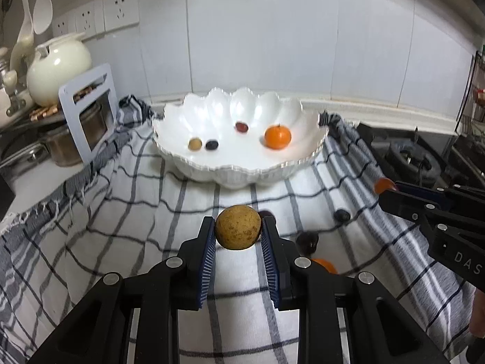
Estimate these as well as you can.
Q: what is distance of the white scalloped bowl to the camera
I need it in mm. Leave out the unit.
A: 401
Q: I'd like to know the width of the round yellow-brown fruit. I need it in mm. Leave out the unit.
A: 24
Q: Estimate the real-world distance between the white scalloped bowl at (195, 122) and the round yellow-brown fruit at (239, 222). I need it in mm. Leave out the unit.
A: 325
